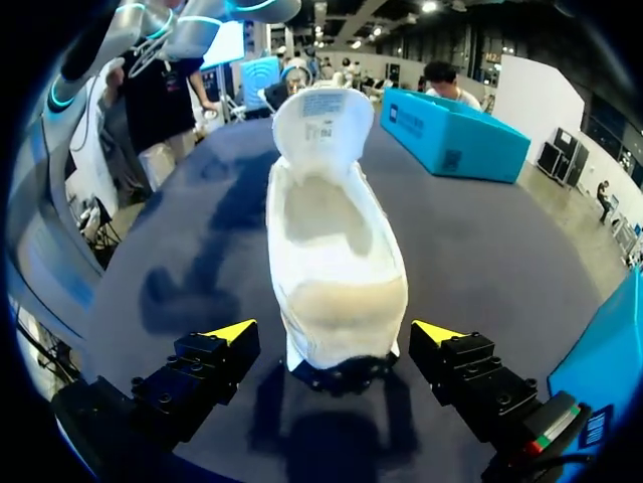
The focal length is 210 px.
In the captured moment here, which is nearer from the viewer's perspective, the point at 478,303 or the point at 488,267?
the point at 478,303

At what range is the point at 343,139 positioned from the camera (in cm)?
16.6

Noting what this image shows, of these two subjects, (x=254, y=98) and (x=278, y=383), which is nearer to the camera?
(x=278, y=383)

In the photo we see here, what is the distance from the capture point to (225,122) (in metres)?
3.321

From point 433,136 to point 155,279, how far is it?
0.531m

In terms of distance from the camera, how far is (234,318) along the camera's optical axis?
18.5 centimetres

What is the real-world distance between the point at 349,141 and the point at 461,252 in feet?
0.655

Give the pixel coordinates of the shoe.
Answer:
(332, 253)

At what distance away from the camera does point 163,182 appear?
392mm

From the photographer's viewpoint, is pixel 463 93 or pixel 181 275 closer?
pixel 181 275

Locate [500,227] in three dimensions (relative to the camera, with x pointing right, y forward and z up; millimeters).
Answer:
(283, 280, 33)

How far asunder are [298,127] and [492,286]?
0.892ft

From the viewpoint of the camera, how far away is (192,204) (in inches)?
12.40

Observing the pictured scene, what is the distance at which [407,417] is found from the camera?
0.125 m

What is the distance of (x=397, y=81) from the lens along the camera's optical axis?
5003mm

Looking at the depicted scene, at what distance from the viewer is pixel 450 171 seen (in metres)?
0.374

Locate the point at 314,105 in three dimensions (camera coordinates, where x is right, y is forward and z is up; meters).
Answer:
(-0.015, 0.129, 0.104)

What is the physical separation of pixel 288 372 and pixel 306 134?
0.197m
